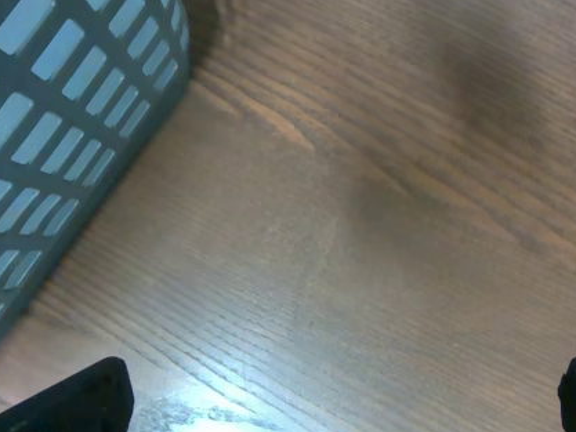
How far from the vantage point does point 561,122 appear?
0.315 metres

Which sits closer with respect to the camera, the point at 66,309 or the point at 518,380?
the point at 518,380

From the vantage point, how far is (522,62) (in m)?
0.325

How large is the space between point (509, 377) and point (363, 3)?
29.7 centimetres

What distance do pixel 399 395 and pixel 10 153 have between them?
0.261 m

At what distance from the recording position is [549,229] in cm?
30.4

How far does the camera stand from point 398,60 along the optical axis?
1.098ft

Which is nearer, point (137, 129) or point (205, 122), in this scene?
point (137, 129)

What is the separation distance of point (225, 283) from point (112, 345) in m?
0.088

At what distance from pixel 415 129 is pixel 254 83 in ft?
0.408

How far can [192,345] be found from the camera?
1.039ft

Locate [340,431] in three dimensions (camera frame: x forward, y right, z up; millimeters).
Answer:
(298, 36, -146)

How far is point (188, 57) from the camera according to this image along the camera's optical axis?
12.46 inches

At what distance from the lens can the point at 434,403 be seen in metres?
0.294

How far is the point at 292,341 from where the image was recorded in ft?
1.017

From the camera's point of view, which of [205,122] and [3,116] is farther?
[205,122]

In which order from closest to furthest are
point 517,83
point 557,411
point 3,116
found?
point 3,116
point 557,411
point 517,83

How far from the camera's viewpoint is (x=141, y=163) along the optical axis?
341 millimetres

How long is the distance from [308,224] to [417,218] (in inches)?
3.09

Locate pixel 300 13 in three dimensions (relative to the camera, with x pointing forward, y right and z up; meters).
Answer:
(0.348, 0.010, 0.156)

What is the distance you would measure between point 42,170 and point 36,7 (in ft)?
0.279

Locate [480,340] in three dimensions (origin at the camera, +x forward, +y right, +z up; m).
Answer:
(0.297, 0.134, -0.087)

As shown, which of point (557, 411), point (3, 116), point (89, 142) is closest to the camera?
point (3, 116)
